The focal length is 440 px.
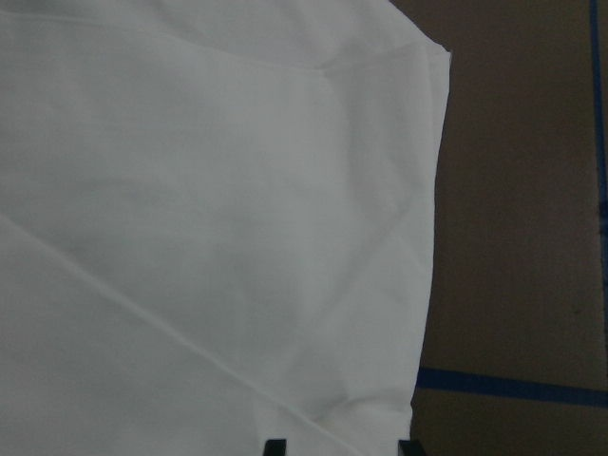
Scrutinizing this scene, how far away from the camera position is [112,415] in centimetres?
15.3

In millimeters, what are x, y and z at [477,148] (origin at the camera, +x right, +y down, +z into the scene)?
(106, -48, 271)

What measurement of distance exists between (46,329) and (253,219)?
0.09 meters

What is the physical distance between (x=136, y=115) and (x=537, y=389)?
0.26 metres

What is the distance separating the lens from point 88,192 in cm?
16.6

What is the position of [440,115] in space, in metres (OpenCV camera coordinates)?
(0.080, -0.066, 0.260)

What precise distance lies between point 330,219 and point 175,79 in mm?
92

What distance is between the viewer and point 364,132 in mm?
224

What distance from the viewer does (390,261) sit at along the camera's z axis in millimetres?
202

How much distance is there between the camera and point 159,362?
0.16m

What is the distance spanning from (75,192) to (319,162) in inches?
4.15

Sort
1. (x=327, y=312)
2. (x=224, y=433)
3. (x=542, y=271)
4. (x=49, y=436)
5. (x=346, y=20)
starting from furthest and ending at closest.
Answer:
(x=542, y=271) > (x=346, y=20) > (x=327, y=312) > (x=224, y=433) > (x=49, y=436)

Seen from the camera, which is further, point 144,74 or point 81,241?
point 144,74

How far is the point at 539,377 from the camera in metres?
0.26

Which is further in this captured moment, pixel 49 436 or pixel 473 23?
pixel 473 23

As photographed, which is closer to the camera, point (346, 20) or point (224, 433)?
point (224, 433)

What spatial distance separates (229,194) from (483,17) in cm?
22.8

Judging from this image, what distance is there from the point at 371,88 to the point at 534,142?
0.14 metres

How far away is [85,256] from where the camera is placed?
16.1 cm

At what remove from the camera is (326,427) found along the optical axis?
0.588 feet

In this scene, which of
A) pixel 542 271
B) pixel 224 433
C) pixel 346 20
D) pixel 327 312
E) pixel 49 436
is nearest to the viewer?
pixel 49 436

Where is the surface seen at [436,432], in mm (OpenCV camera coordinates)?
(65, 102, 217)

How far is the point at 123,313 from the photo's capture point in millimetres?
162
